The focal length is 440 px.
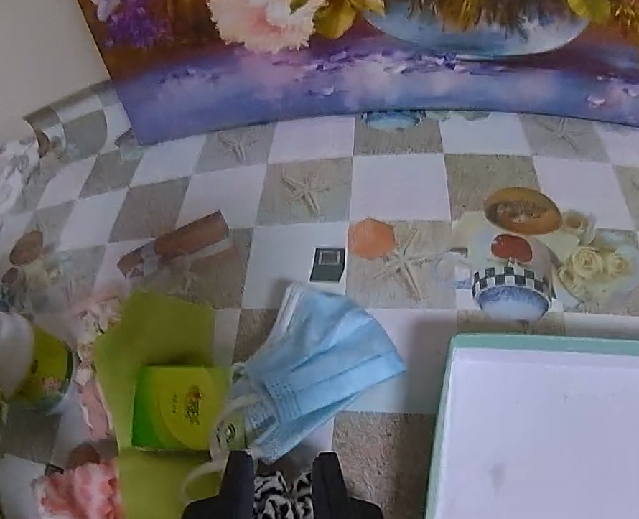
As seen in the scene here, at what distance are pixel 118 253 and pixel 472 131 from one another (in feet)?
0.948

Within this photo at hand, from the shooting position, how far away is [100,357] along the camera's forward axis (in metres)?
0.226

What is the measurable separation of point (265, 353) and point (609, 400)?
192mm

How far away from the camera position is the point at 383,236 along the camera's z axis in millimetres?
277

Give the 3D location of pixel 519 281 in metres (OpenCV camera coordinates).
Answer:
(0.118, 0.009, 0.242)

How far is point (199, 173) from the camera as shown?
1.147 feet

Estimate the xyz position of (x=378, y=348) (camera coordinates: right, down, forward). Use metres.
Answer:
(0.030, 0.044, 0.219)

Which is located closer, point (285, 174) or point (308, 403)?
point (308, 403)

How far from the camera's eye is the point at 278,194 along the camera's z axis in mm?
315

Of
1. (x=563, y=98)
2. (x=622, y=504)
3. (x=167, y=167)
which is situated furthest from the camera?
(x=167, y=167)

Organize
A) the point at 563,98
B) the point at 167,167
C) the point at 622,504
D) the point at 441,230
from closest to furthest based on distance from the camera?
1. the point at 622,504
2. the point at 441,230
3. the point at 563,98
4. the point at 167,167

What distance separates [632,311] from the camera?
0.217 m

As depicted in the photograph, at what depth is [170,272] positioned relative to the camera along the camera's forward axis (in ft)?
0.989

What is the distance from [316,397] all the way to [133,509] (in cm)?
11.1

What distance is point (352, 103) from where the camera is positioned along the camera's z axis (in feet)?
1.114

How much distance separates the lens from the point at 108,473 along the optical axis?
0.200m

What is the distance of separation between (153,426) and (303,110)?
0.265 meters

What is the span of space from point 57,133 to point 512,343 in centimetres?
50.5

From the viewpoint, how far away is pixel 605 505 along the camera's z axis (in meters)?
0.165

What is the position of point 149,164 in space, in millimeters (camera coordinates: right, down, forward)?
(-151, -92, 376)

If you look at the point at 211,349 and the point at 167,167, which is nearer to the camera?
the point at 211,349

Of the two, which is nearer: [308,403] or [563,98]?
[308,403]

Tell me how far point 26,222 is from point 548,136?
48.5cm
